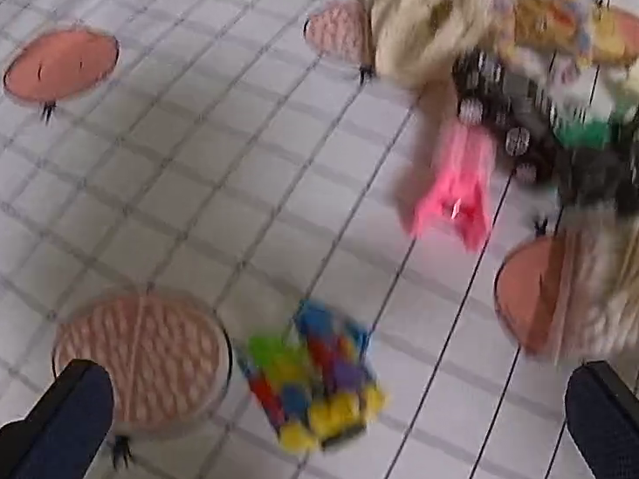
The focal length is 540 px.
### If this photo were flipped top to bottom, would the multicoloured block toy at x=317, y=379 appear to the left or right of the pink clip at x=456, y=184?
Left

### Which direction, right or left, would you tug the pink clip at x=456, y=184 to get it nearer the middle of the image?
Left

